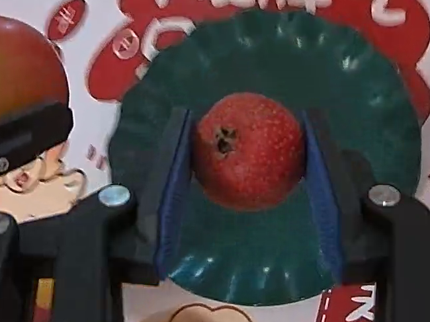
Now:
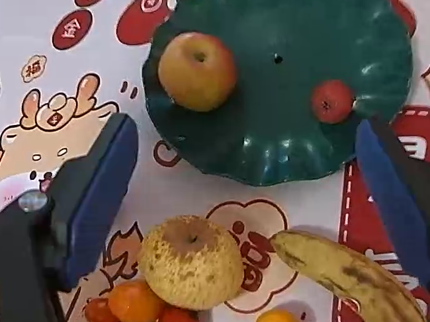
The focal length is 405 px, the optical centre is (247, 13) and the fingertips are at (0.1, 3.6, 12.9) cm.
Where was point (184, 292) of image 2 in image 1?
out of view
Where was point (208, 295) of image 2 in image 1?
out of view
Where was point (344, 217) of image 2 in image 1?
out of view
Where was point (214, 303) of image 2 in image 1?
out of view
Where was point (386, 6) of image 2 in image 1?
[395, 85]
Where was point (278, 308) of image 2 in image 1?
out of view
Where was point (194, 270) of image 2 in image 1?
out of view
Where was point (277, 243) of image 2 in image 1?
out of view
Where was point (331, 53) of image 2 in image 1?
[325, 141]
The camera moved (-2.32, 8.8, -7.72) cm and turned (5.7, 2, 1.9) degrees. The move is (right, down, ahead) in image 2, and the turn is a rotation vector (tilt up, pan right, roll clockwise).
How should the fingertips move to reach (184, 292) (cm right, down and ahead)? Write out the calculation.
In image 1: out of view, so can't triangulate
Depth: about 20.4 cm
Right of the camera: about -3.9 cm
Down from the camera: about 17.2 cm
From the fingertips = (right, down, depth) - fingertips = (-3.9, 17.2, 20.4) - (0.1, 3.6, 12.9) = (-4.0, 13.6, 7.5) cm
Is that point where the fingertips would close? no
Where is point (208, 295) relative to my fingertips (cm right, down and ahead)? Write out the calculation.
In image 1: out of view, so can't triangulate
Depth: about 20.6 cm
Right of the camera: about -2.4 cm
Down from the camera: about 17.5 cm
From the fingertips = (right, down, depth) - fingertips = (-2.4, 17.5, 20.6) - (0.1, 3.6, 12.9) = (-2.5, 13.9, 7.7) cm
Is that point where the fingertips would close? no
